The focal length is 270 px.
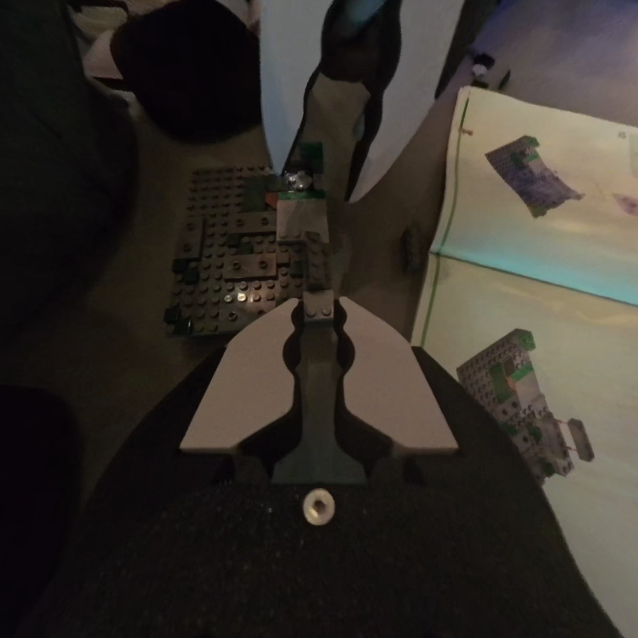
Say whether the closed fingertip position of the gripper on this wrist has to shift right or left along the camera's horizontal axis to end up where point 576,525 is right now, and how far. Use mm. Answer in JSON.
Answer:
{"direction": "right", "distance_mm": 139}

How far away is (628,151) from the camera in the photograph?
0.235 metres

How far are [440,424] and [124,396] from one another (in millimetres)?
179

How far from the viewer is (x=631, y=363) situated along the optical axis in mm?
172

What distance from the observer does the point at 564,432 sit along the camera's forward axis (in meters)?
0.159

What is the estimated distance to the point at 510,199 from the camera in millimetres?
196

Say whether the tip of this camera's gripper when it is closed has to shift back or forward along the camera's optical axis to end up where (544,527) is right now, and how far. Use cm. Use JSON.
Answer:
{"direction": "back", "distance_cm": 9.4}

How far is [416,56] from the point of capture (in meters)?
0.111

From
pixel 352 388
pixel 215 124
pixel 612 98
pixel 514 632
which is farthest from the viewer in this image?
pixel 612 98

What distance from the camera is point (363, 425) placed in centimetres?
6.8

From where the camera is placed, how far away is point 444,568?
0.042 meters

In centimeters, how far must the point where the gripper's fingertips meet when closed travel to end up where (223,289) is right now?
5.9

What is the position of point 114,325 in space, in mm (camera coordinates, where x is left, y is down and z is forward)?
(136, 4, 179)

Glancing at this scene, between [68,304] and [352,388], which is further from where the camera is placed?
[68,304]

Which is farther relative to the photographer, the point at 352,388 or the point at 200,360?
the point at 200,360

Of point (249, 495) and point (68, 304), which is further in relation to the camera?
point (68, 304)

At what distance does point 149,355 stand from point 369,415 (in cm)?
15.9

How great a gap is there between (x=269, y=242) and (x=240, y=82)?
0.176 meters

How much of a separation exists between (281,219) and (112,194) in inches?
4.95

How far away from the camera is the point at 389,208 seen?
8.36 inches

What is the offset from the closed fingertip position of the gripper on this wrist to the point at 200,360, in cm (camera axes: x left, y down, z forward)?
(7.6, 3.5, 2.8)

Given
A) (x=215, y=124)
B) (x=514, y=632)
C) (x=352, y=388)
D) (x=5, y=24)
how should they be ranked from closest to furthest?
(x=514, y=632)
(x=352, y=388)
(x=5, y=24)
(x=215, y=124)

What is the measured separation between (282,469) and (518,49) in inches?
17.81

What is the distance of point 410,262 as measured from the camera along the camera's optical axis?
18.7 centimetres

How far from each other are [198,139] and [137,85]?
7.5cm

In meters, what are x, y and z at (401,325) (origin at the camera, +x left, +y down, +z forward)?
(-0.056, 0.005, 0.182)

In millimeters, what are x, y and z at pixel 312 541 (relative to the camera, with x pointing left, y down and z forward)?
(1, 38, 45)
